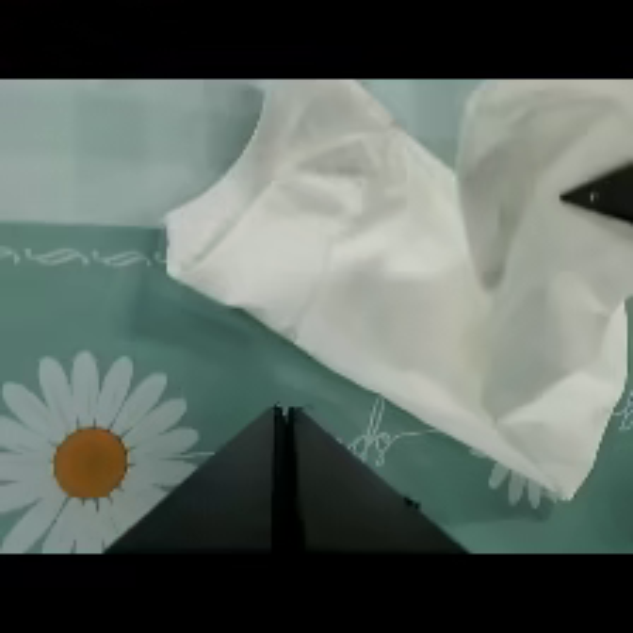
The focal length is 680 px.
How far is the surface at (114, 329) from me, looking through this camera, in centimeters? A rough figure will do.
37
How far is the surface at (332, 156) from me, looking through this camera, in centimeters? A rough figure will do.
43
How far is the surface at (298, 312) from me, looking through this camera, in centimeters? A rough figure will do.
40
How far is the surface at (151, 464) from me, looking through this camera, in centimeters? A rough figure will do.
37
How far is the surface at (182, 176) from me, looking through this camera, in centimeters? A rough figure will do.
40
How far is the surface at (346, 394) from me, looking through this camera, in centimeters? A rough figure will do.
43
